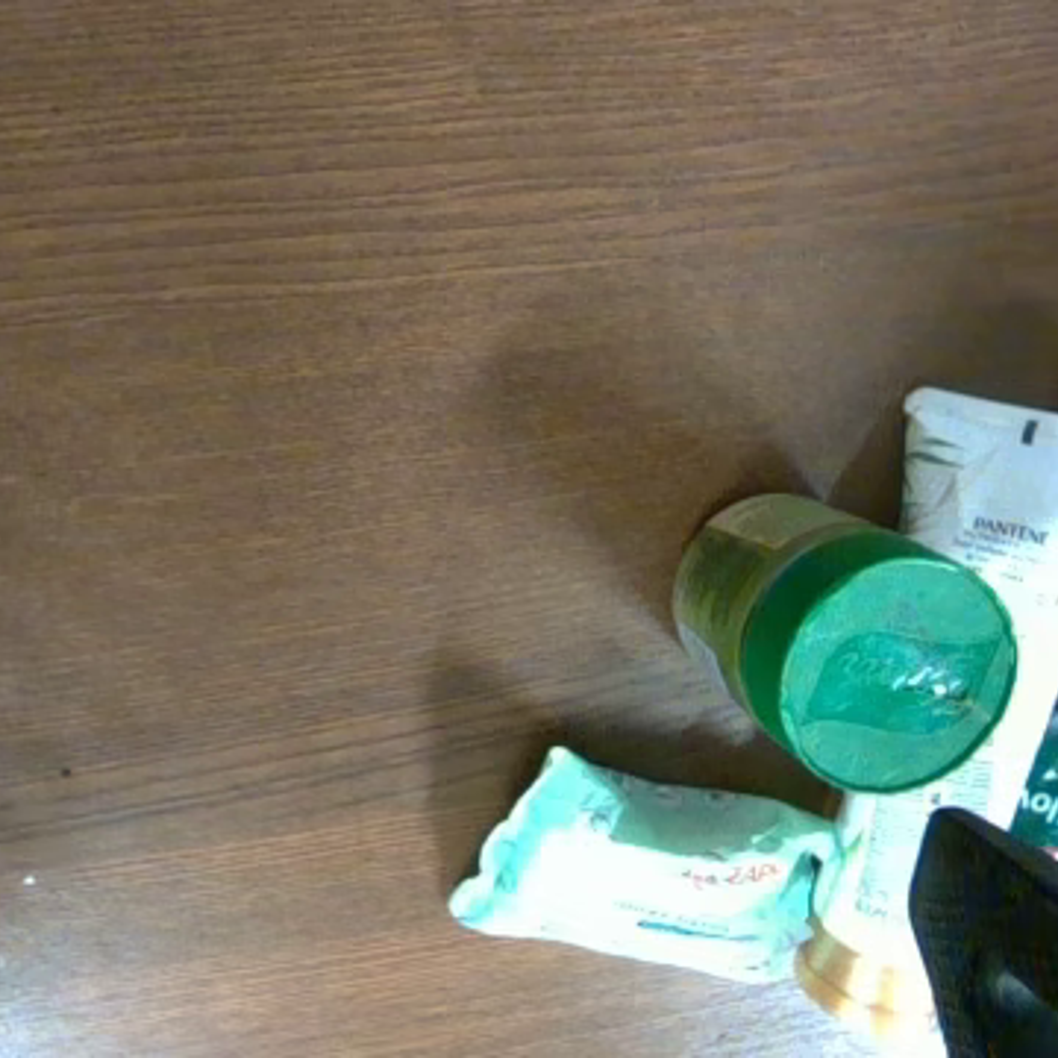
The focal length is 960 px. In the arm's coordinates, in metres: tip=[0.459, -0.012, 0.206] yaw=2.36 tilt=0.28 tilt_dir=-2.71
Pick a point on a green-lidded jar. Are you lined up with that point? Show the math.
Green-lidded jar: pixel (847, 633)
Where the gripper would land: (378, 508)
Offset right in the image ~ 0.116 m
Offset up in the image ~ -0.019 m
Image right, in the arm's axes = (cos(yaw), sin(yaw)) = (cos(2.36), sin(2.36)) = (-0.710, 0.704)
Image up, in the arm's axes = (-sin(yaw), cos(yaw)) = (-0.704, -0.710)
Move = offset right * image right + offset up * image up = 0.116 * (-0.710, 0.704) + (-0.019) * (-0.704, -0.710) = (-0.069, 0.095) m
Target = tip + move = (0.459, -0.012) + (-0.069, 0.095) = (0.390, 0.083) m
Distance to move = sqrt((-0.069)**2 + 0.095**2) = 0.117 m
Lined up (within 0.02 m)? 0.117 >= 0.02, so no
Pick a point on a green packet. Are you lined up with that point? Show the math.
Green packet: pixel (653, 871)
Where the gripper would land: (378, 508)
Offset right in the image ~ 0.085 m
Offset up in the image ~ -0.111 m
Image right, in the arm's axes = (cos(yaw), sin(yaw)) = (cos(2.36), sin(2.36)) = (-0.710, 0.704)
Image up, in the arm's axes = (-sin(yaw), cos(yaw)) = (-0.704, -0.710)
Move = offset right * image right + offset up * image up = 0.085 * (-0.710, 0.704) + (-0.111) * (-0.704, -0.710) = (0.018, 0.139) m
Target = tip + move = (0.459, -0.012) + (0.018, 0.139) = (0.477, 0.127) m
Distance to move = sqrt(0.018**2 + 0.139**2) = 0.140 m
Lined up (within 0.02 m)? 0.140 >= 0.02, so no
